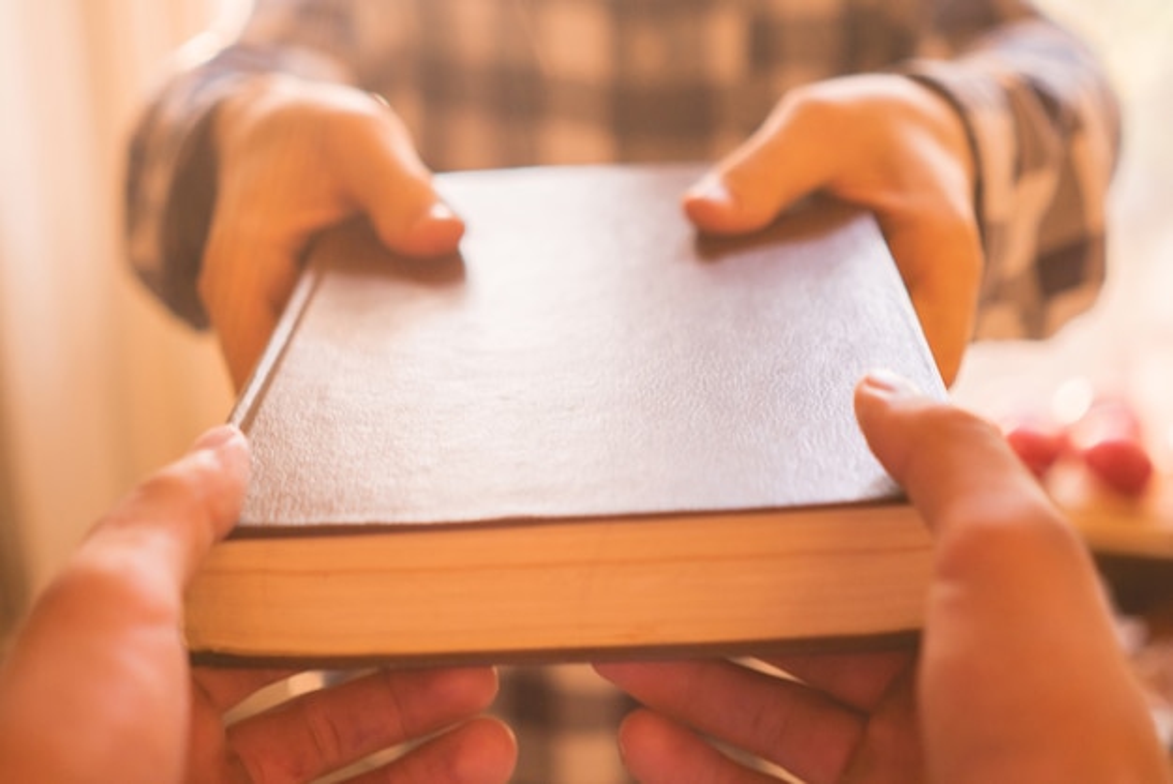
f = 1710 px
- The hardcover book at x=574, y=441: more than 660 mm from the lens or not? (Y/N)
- N
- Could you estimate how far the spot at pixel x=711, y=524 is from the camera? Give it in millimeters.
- I'd say 322 mm.
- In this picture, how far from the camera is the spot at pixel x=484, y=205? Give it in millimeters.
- Depth: 452 mm.
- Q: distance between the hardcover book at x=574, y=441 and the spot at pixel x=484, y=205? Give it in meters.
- Estimated: 0.126 m.
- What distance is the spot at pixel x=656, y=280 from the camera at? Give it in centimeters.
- 40.1 cm from the camera.
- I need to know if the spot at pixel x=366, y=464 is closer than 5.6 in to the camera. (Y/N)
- N
